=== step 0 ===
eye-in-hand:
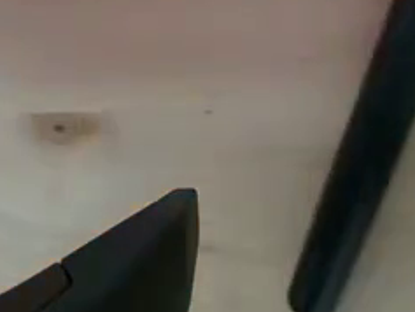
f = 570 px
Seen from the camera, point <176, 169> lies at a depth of 5.5 inches.
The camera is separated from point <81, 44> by 5.7 inches.
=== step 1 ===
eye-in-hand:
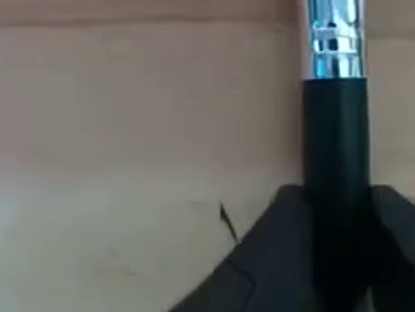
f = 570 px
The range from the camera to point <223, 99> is 4.4 inches.
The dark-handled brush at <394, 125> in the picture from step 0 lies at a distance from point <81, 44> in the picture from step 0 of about 3.1 inches.
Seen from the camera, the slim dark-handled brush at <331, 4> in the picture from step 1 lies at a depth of 3.9 inches.
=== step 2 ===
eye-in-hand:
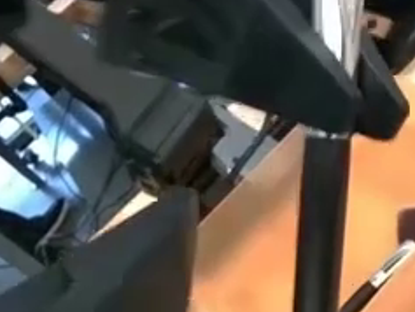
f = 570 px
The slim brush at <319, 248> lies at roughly 5.2 inches from the camera.
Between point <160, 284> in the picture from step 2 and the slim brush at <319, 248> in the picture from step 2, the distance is 2.2 inches.
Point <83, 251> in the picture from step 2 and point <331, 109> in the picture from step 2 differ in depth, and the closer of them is point <83, 251> in the picture from step 2.
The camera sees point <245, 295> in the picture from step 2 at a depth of 20.4 inches.
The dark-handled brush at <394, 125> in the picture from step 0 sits 4.2 inches from the camera.
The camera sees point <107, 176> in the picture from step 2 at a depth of 90.3 inches.
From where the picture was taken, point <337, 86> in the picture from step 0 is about 4.7 inches away.
